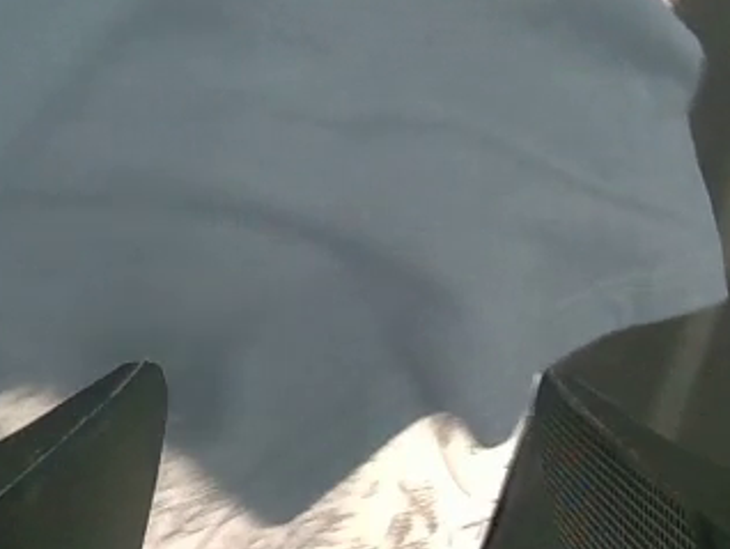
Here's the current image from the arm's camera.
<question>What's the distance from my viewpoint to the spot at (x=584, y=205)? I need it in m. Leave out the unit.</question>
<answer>0.264</answer>
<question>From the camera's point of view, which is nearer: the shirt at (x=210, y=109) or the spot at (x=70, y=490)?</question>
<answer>spot at (x=70, y=490)</answer>
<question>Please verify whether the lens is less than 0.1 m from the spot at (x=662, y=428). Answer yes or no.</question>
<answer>No</answer>
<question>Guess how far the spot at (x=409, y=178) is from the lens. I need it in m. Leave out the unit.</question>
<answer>0.237</answer>
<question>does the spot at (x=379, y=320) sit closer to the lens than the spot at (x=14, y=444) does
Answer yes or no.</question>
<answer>No</answer>
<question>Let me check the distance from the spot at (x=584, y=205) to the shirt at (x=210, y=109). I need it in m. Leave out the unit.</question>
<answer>0.115</answer>
